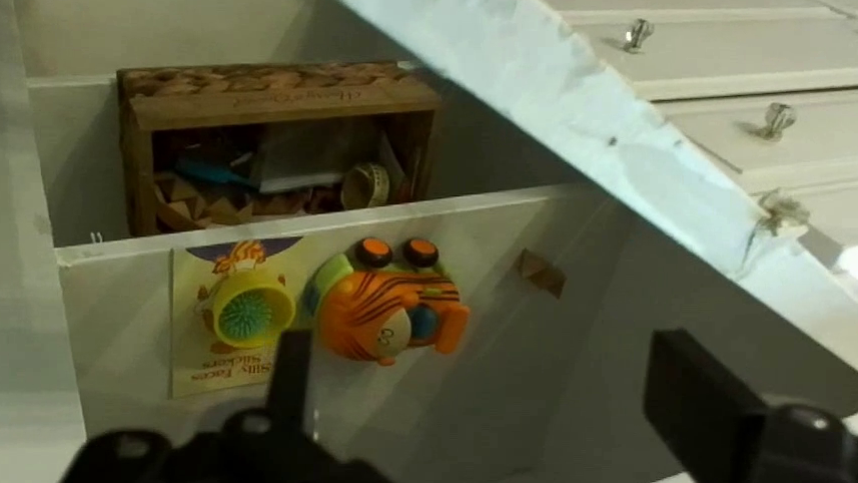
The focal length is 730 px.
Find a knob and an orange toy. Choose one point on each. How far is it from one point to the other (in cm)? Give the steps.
Knob: pixel (641, 29), depth ~ 78.9 cm
Orange toy: pixel (382, 305), depth ~ 53.1 cm
Gap in the image plane ~ 40.4 cm
Depth gap = 78.9 - 53.1 = 25.8 cm
Straight-line distance = sqrt(gap in the image plane**2 + depth gap**2) = sqrt(40.4**2 + 25.8**2) = 47.9 cm
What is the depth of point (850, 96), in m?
0.803
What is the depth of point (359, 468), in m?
0.100
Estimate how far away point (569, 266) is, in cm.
66.8
